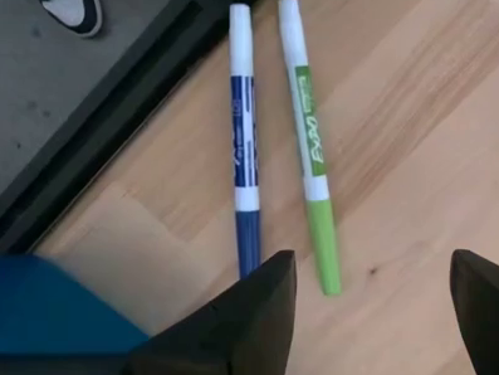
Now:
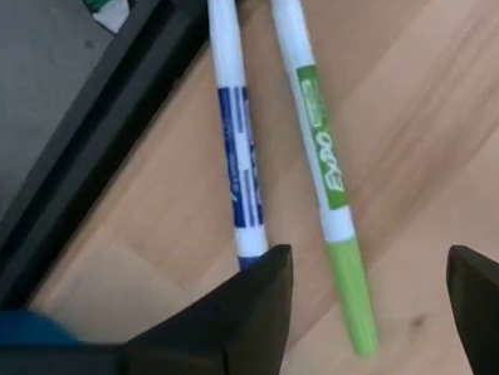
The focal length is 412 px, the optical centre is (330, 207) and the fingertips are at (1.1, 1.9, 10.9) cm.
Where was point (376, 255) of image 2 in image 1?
[344, 215]
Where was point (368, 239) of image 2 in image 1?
[339, 203]
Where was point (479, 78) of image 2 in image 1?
[426, 87]
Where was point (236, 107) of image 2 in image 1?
[246, 91]
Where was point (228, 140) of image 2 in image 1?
[236, 116]
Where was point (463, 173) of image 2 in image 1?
[412, 155]
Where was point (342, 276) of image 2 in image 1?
[318, 229]
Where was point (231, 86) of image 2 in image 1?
[243, 75]
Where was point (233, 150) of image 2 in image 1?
[240, 124]
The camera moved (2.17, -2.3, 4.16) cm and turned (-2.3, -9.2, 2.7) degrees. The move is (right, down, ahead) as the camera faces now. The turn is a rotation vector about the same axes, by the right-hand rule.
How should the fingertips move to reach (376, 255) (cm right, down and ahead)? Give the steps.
In image 1: (344, 215)
Lens distortion: small
Without the rotation = (344, 215) rotated by (2.3, 9.2, -2.7) degrees = (411, 196)
Disparity in y = 196 - 255 = -59 px
Pixels from centre = 196 - 207 = -11 px
Depth = (focal length * move down - pixels from centre * move ahead) / disparity = (412 * (-2.3) - (-11) * 4.16) / (-59) = (-947.6 - (-45.76)) / (-59) = -901.84 / (-59) = 15.3 cm
Right of the camera = (x - centre x) * depth / focal length = (376 - 330) * 15.3 / 412 = 1.7 cm
Down from the camera = (y - centre y) * depth / focal length = (255 - 207) * 15.3 / 412 = 1.8 cm
Offset = (right, down, depth) - fingertips = (1.7, 1.8, 15.3) - (1.1, 1.9, 10.9) = (0.6, -0.1, 4.4) cm
Is that point where the fingertips would close? no
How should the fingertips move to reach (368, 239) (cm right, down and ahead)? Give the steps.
In image 1: (339, 203)
Lens distortion: small
Without the rotation = (339, 203) rotated by (2.3, 9.2, -2.7) degrees = (405, 184)
Disparity in y = 184 - 239 = -55 px
Pixels from centre = 184 - 207 = -23 px
Depth = (focal length * move down - pixels from centre * move ahead) / disparity = (412 * (-2.3) - (-23) * 4.16) / (-55) = (-947.6 - (-95.68)) / (-55) = -851.92 / (-55) = 15.5 cm
Right of the camera = (x - centre x) * depth / focal length = (368 - 330) * 15.5 / 412 = 1.4 cm
Down from the camera = (y - centre y) * depth / focal length = (239 - 207) * 15.5 / 412 = 1.2 cm
Offset = (right, down, depth) - fingertips = (1.4, 1.2, 15.5) - (1.1, 1.9, 10.9) = (0.3, -0.7, 4.6) cm
Is that point where the fingertips would close? no
